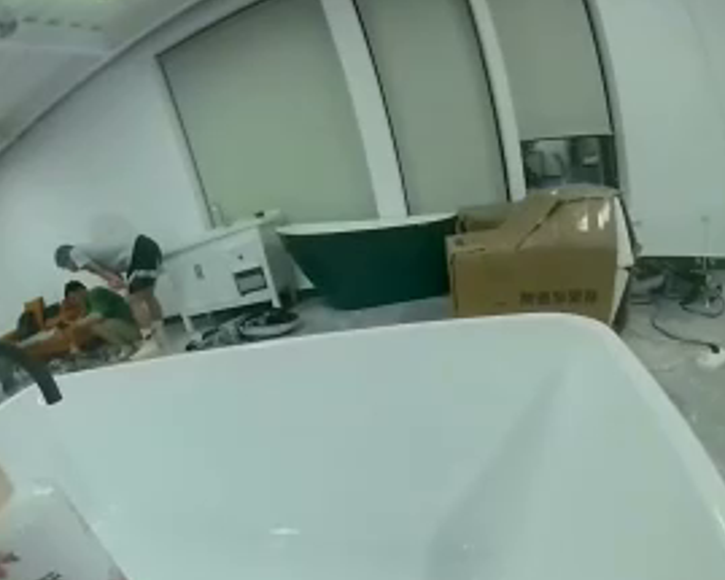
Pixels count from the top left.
depth at the spot at pixel (219, 236): 11.1 feet
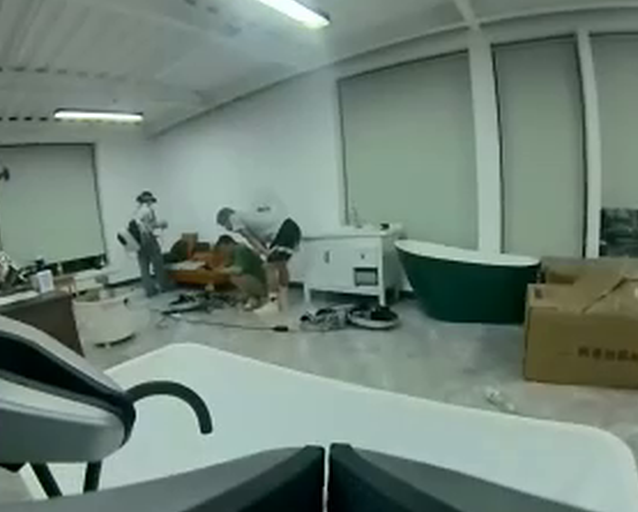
depth at the tub located at (468, 287): 9.2 feet
